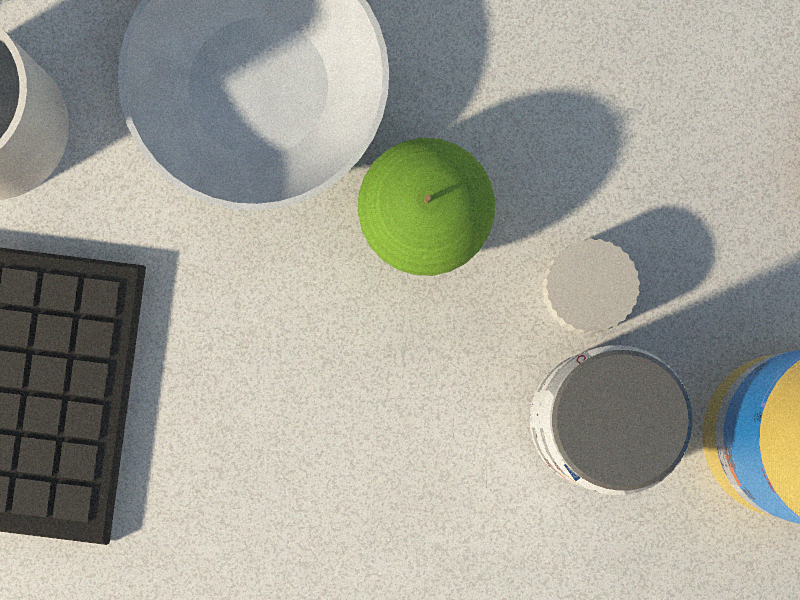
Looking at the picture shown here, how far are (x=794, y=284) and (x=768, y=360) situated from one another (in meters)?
0.079

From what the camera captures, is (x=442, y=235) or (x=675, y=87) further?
(x=675, y=87)

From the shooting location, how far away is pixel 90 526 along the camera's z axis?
931mm

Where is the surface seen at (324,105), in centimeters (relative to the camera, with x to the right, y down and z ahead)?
(-3.5, -9.1, 95.3)

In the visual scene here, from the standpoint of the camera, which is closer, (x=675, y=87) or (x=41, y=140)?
(x=41, y=140)

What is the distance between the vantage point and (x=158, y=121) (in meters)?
0.938

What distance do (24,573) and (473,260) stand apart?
0.255m

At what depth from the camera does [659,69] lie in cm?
95.8

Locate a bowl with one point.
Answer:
(253,94)

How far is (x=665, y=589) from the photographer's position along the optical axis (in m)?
0.944

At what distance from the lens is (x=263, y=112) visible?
3.125ft

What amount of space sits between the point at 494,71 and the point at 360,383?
0.160 m

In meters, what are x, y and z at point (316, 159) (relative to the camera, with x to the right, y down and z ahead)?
(-0.039, -0.065, 0.941)

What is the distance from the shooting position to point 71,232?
95.3 centimetres

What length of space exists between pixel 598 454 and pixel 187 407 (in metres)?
0.213

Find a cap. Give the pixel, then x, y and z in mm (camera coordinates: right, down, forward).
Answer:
(590, 286), at (87, -6, 925)

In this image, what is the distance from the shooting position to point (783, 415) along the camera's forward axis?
76.0 cm

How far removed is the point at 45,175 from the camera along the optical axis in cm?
94.8
